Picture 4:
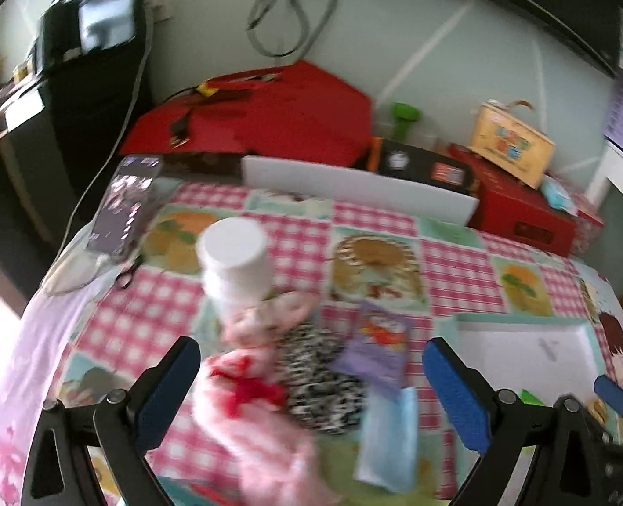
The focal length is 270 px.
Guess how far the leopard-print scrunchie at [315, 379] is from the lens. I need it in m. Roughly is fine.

0.18m

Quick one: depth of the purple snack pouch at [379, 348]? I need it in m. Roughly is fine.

0.21m

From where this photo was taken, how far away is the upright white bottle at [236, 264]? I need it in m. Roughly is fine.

0.17m

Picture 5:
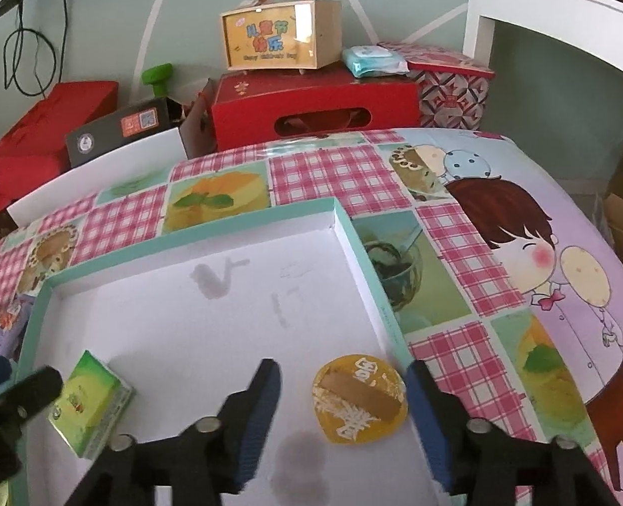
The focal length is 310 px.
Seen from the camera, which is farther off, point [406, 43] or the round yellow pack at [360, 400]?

point [406, 43]

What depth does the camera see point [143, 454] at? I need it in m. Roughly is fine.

0.06m

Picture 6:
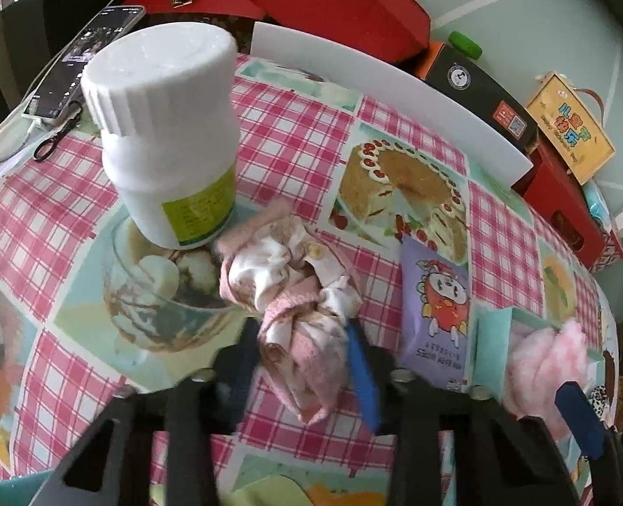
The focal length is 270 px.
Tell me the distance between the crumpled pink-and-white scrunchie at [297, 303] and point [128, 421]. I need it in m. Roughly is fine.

0.08m

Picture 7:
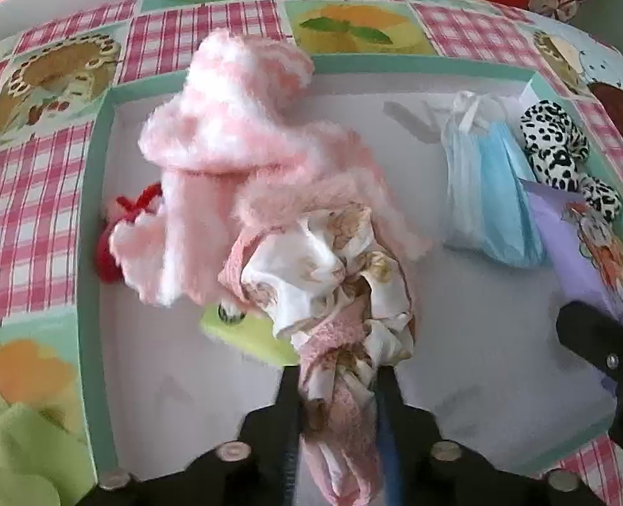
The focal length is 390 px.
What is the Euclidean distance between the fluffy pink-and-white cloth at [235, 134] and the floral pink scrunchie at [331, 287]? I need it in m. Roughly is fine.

0.07m

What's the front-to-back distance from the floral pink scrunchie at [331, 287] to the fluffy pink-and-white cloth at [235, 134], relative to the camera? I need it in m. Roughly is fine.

0.03m

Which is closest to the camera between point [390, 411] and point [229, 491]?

point [229, 491]

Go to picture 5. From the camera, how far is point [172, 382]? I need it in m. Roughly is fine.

0.17m

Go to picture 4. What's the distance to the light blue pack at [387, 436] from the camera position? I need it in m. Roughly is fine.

0.15m

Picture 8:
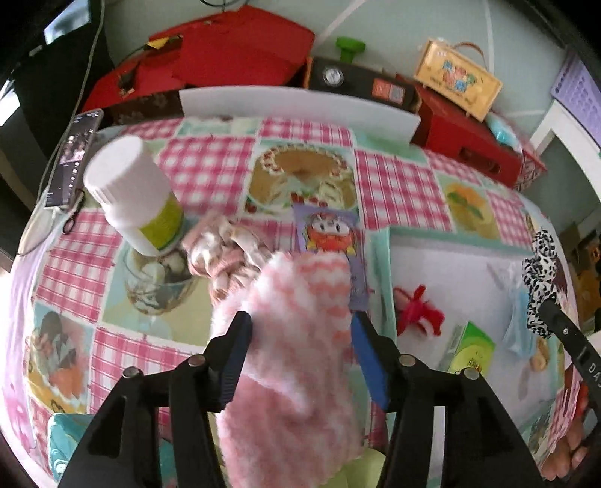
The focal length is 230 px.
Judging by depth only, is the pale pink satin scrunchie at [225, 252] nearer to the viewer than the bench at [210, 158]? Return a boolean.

true

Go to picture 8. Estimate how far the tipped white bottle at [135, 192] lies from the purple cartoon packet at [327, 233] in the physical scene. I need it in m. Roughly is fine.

0.15m

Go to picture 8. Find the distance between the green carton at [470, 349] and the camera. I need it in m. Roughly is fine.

0.14m

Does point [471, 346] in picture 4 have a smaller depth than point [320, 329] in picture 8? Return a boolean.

false

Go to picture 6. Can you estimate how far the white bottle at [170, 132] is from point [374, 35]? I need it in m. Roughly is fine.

0.28m

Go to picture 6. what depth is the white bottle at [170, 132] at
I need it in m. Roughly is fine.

0.06m

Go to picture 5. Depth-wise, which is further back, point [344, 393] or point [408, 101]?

point [408, 101]

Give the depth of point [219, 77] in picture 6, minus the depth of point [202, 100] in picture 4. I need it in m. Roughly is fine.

-0.42m

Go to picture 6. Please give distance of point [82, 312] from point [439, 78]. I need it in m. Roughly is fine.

0.37m

